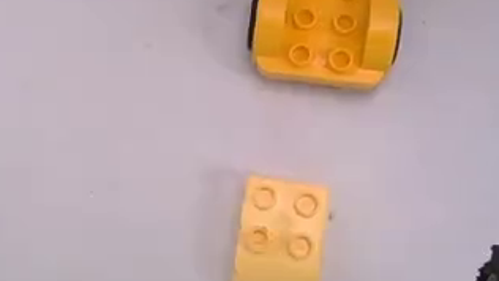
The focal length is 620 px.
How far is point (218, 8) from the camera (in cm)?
28.2
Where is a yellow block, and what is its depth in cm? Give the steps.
Location: (278, 251)
Opposite edges: (239, 237), (321, 248)
Size in pixels = √((321 − 239)² + (248 − 237)²) = 83 px
True size ≈ 3.0 cm
Distance = focal length × true size / size in pixels = 620 × 3.0 / 83 = 22.4 cm
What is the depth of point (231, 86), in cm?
27.1
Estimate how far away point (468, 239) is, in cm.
24.3
